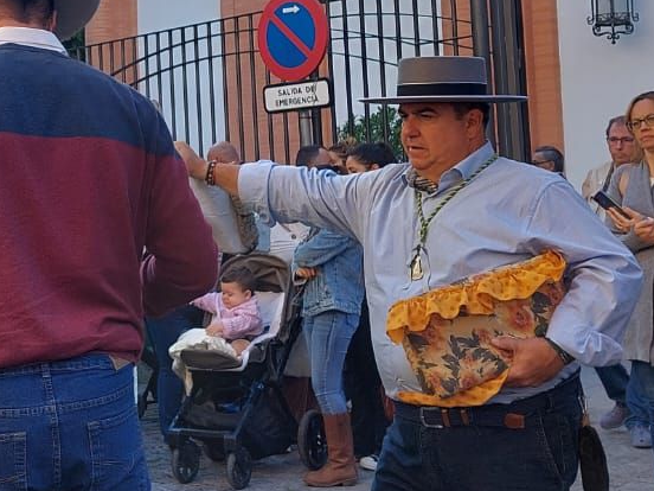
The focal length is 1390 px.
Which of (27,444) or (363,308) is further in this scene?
(363,308)

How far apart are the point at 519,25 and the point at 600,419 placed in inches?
104

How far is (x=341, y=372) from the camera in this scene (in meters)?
7.26

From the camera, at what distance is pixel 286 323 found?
23.8 ft

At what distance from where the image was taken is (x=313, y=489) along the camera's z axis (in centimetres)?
712

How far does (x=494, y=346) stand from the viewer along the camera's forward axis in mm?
3183

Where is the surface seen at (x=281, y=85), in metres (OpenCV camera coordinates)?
(-0.26, -0.93, 8.14)

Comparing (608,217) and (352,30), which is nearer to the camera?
(608,217)

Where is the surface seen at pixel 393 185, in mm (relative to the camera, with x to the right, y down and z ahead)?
(161, -149, 3495)

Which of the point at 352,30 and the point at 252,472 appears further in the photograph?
the point at 352,30

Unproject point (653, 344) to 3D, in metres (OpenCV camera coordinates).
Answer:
(1.27, 0.38, 5.86)

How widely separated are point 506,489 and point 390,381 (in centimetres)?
37

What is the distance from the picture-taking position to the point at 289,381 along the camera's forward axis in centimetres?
757

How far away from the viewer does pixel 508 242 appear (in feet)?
10.7

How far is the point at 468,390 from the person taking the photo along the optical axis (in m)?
3.18

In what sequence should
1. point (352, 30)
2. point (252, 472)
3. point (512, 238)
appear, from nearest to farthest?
point (512, 238)
point (252, 472)
point (352, 30)

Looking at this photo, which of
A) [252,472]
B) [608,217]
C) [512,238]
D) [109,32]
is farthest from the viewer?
[109,32]

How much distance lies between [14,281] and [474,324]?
4.01 feet

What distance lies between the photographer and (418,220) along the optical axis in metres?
3.37

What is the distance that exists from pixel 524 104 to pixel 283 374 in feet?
12.9

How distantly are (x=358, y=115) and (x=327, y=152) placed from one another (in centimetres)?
554

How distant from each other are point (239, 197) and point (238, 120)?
986 centimetres

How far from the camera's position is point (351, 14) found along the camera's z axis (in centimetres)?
1295
